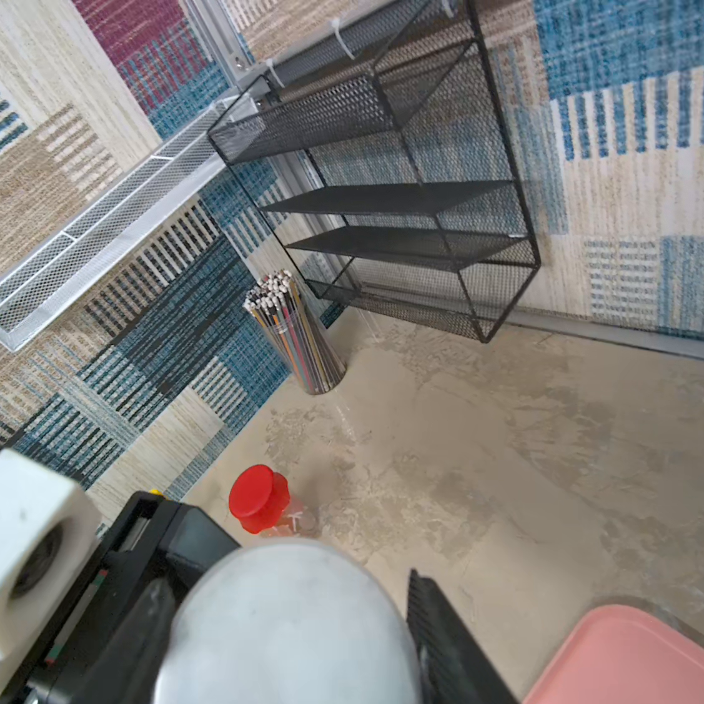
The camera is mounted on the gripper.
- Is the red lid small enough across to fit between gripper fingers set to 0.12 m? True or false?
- true
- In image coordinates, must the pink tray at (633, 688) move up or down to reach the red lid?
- up
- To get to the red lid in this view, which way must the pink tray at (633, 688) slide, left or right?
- left
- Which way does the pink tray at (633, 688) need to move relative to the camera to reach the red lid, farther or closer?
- farther
